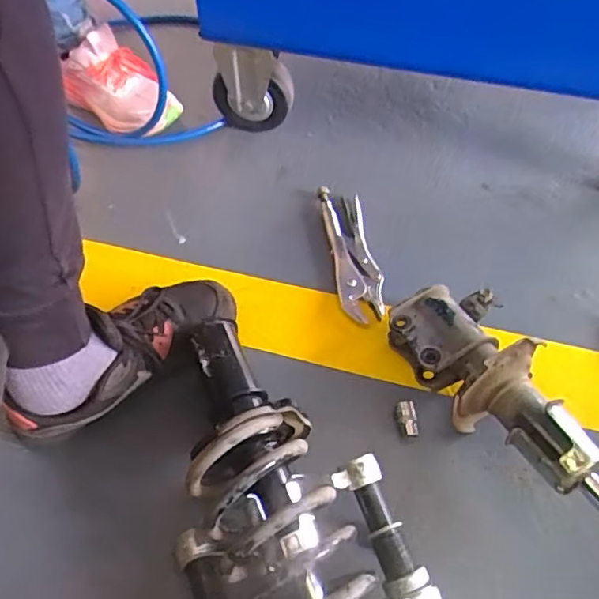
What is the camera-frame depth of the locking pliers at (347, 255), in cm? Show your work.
Edge pixels: (342, 196), (368, 324)
Real span across the view ≈ 18.2 cm
Span in the image = √((368 − 342)² + (324 − 196)²) = 131 px
Focal length ≈ 550 px
Depth = focal length × real span ÷ span in the image = 550 × 18.2 ÷ 131 = 76.4 cm
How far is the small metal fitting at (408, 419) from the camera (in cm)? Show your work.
Edge pixels: (404, 400), (409, 437)
Real span across the view ≈ 4.3 cm
Span in the image = √((409 − 404)² + (437 − 400)²) = 37 px
Depth = focal length × real span ÷ span in the image = 550 × 4.3 ÷ 37 = 63.9 cm
